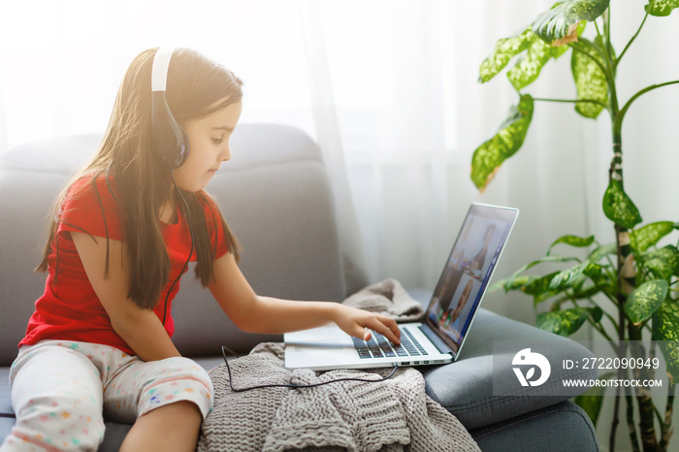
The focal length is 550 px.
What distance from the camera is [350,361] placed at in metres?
0.96

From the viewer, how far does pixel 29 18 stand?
129 centimetres

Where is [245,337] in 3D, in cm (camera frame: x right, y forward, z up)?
(-22, 127, -26)

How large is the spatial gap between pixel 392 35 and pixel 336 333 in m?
0.82

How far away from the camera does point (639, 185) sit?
1.55 m

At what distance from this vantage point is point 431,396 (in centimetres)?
87

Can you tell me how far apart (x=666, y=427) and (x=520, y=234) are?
613 millimetres

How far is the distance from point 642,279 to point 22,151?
1.45m

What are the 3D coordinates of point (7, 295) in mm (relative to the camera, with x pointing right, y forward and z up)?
(-718, 1188, -150)

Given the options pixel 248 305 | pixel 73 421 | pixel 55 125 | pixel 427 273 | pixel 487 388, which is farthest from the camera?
pixel 427 273

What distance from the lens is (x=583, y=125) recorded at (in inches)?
62.5

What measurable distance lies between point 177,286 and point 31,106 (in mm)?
644

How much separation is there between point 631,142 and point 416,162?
0.61 m

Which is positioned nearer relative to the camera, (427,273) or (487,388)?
(487,388)

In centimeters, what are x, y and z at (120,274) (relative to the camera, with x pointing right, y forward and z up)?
(-34, 86, -8)

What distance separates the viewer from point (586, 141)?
1590mm

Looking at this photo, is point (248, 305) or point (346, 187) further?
point (346, 187)

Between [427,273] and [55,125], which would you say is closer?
[55,125]

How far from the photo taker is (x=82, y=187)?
88cm

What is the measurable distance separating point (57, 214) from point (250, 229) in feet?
1.54

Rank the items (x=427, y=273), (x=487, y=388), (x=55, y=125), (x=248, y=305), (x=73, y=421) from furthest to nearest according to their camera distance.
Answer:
(x=427, y=273) → (x=55, y=125) → (x=248, y=305) → (x=487, y=388) → (x=73, y=421)

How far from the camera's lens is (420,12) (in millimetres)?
1487

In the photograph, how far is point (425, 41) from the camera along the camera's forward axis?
1.49 meters
